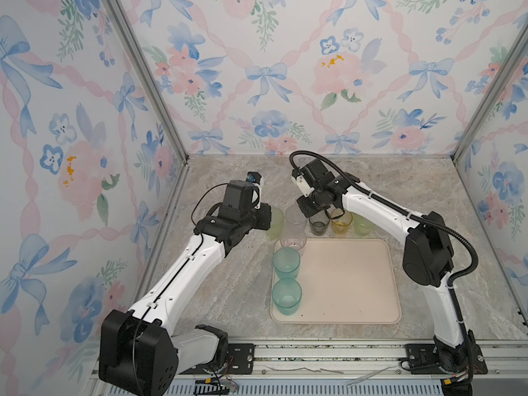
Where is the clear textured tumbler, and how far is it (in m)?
(295, 237), 0.956 m
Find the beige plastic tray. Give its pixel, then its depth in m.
(353, 282), 0.890 m
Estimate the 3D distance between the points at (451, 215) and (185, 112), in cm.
108.7
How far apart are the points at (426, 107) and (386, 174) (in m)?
0.299
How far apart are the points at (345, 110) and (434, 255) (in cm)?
70.3
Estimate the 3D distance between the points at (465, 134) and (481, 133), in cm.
6.0
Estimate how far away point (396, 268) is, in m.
0.927
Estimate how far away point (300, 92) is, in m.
1.058
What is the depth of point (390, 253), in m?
0.948
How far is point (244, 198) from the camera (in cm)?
63.6
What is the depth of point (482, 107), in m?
1.074
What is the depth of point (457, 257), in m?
0.953
